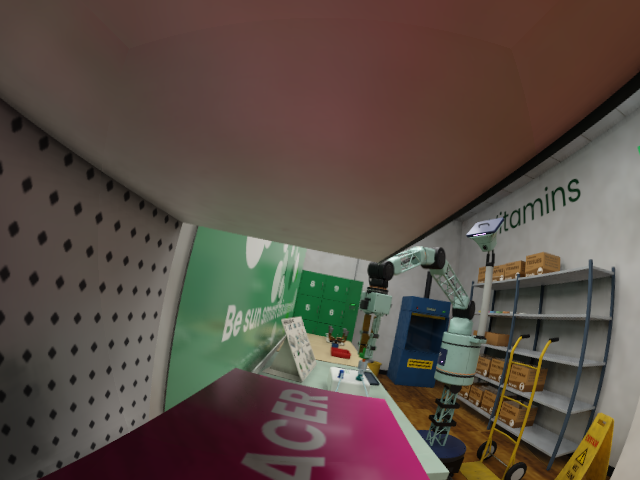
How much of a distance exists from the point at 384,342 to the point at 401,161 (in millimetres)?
5224

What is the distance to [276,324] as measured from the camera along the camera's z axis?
1793 mm

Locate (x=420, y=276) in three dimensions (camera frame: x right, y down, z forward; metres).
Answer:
(1.898, 0.689, 5.088)

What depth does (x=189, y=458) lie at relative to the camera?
0.067 meters

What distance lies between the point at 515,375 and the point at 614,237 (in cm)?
171.6

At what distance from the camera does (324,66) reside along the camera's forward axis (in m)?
0.068

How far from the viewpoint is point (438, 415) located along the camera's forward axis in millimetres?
1622

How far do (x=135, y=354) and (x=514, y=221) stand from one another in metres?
4.441

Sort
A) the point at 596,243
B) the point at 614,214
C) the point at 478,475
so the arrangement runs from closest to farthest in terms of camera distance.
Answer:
the point at 478,475 < the point at 614,214 < the point at 596,243

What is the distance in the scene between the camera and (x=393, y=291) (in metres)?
5.032

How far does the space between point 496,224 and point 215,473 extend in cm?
189.1

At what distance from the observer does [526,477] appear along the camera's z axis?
119.5 cm

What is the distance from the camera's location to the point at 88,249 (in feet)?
0.652

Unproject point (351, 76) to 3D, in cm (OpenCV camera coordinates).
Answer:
(0.9, -4.6, 7.0)

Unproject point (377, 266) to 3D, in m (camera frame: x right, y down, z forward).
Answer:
(0.231, 0.106, 1.116)

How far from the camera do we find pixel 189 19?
0.053 meters

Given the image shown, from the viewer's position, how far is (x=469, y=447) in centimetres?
186.8

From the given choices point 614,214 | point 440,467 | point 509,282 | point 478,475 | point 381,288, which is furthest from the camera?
point 509,282

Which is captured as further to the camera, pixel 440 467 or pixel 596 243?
pixel 596 243

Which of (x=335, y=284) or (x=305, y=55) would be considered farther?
(x=335, y=284)

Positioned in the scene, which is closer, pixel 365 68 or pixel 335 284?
pixel 365 68

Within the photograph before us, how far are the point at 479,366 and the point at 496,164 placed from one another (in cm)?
386.0

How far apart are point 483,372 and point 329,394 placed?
367.8cm
